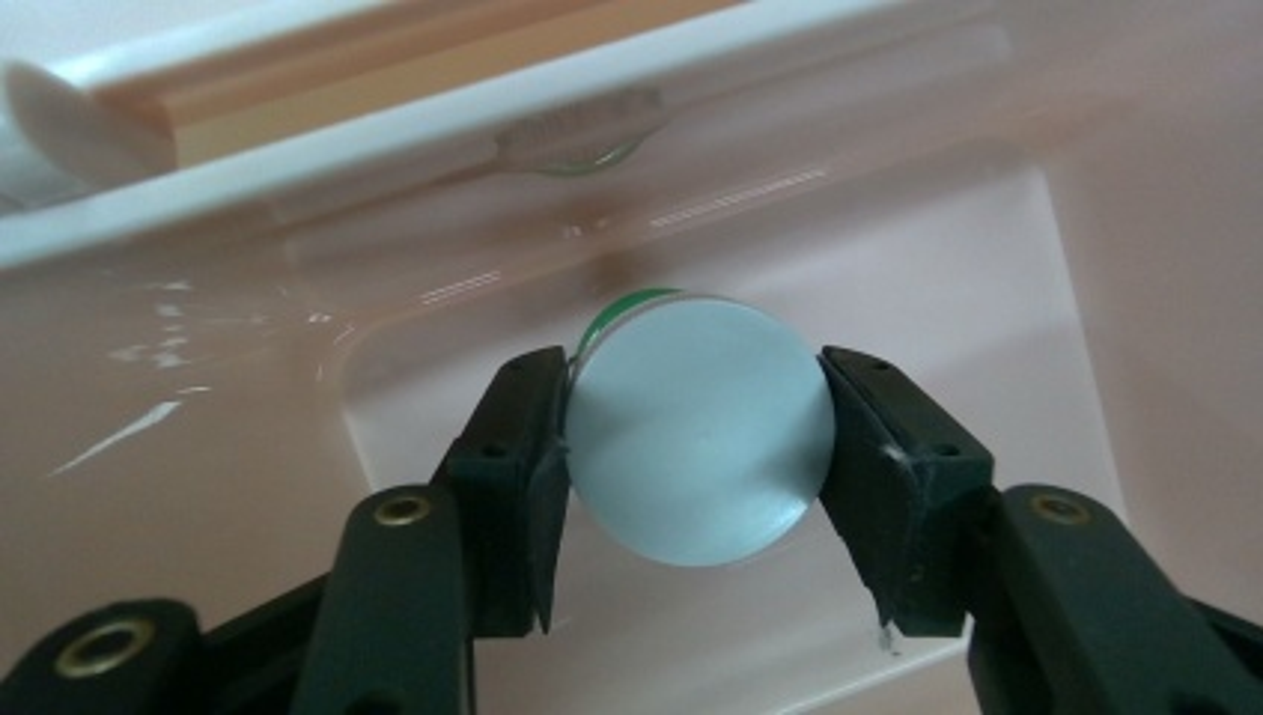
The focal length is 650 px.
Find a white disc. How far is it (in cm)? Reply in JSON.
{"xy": [698, 409], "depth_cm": 8.9}
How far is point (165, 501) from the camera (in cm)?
16.7
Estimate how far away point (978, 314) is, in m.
0.183
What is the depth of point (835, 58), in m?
0.167
